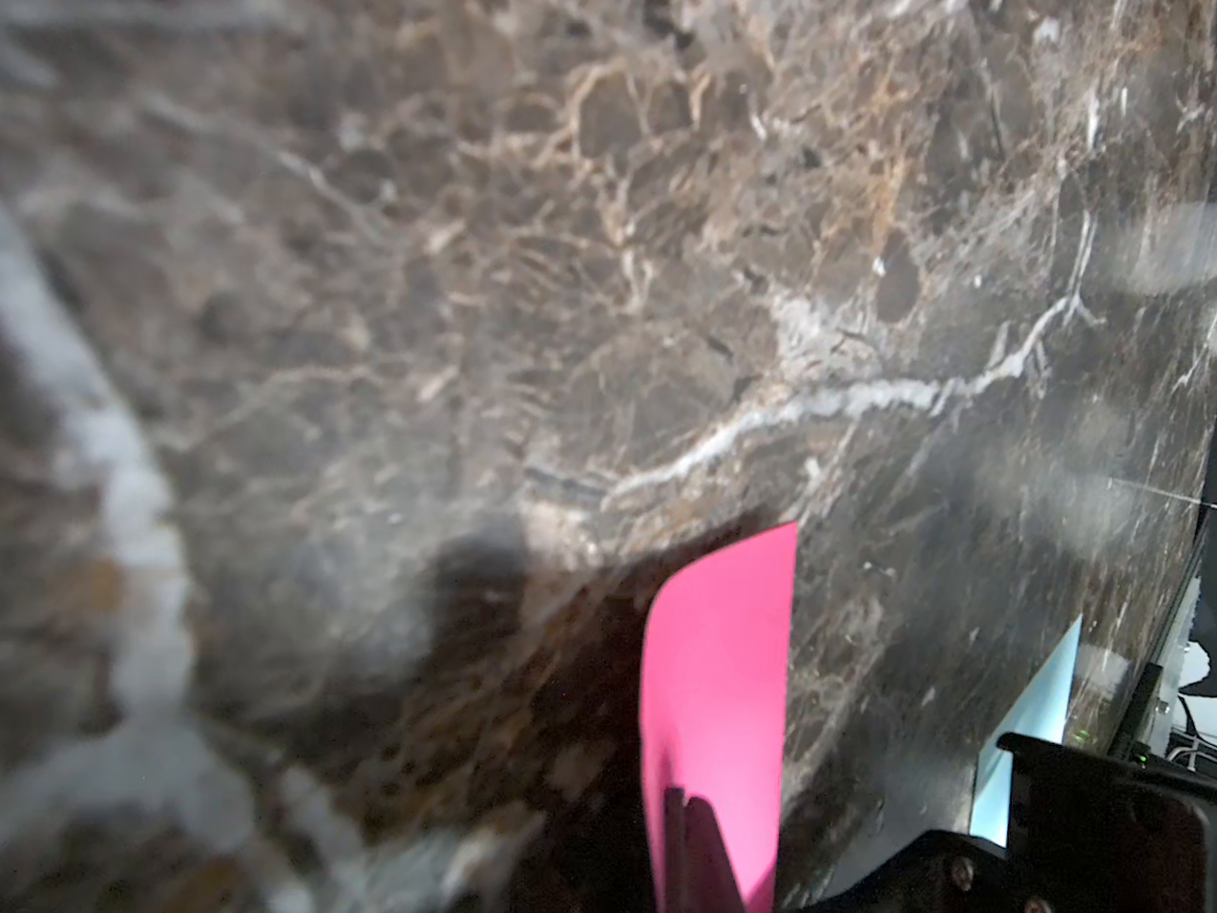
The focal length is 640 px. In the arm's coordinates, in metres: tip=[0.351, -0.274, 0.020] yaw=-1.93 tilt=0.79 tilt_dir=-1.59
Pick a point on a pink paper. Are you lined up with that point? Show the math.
Pink paper: at (718, 631)
Going straight down, the gripper lands at: (650, 806)
Error right in the image ≈ 0.009 m
Error up in the image ≈ 0.026 m
Image right, in the arm's axes = (cos(yaw), sin(yaw)) = (cos(-1.93), sin(-1.93)) = (-0.352, -0.936)
Image up, in the arm's axes = (-sin(yaw), cos(yaw)) = (0.936, -0.352)
Move = error right * image right + error up * image up = 0.009 * (-0.352, -0.936) + 0.026 * (0.936, -0.352) = (0.021, -0.018) m
New position = tip + move = (0.351, -0.274) + (0.021, -0.018) = (0.372, -0.292) m
Length of the move = sqrt(0.021^2 + (-0.018)^2) = 0.028 m
Lined up (within 0.02 m)? 0.028 >= 0.02, so no
